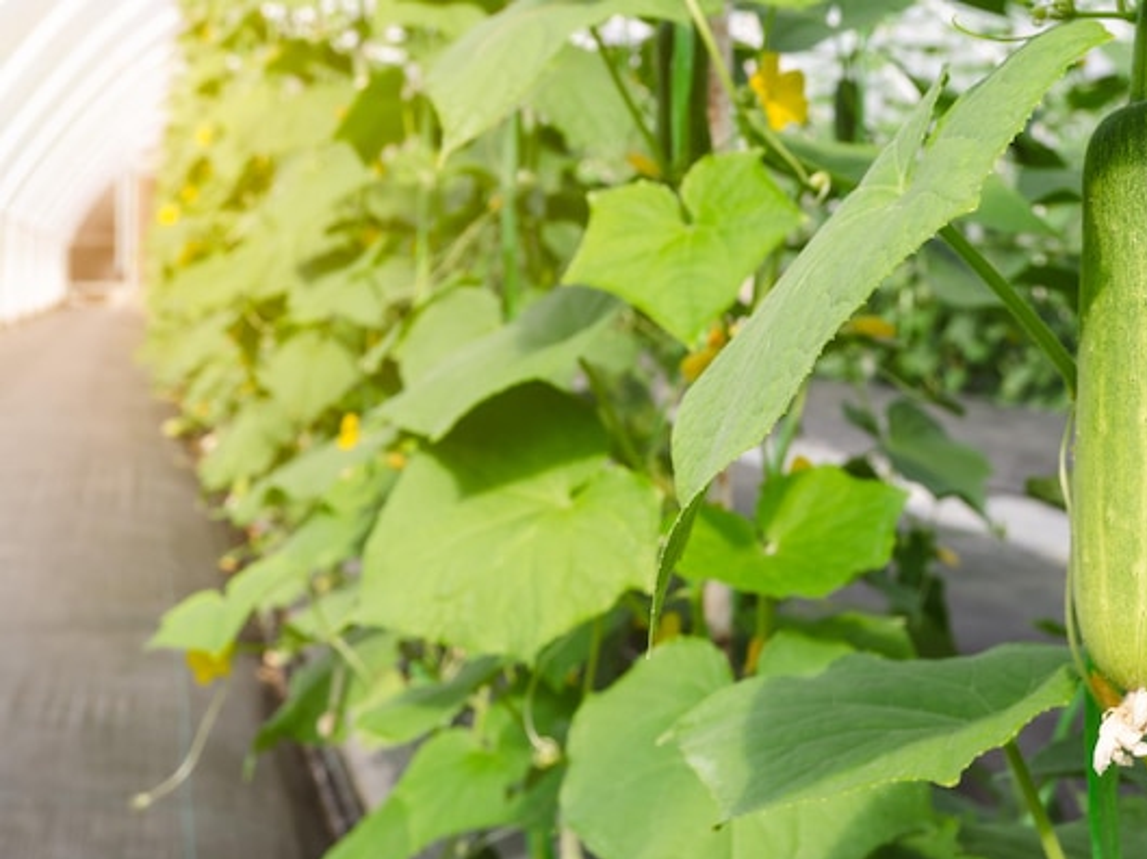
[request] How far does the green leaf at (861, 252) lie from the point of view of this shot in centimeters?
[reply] 63.2
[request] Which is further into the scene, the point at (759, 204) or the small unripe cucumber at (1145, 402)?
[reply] point at (759, 204)
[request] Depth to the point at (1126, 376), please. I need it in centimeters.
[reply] 67.8
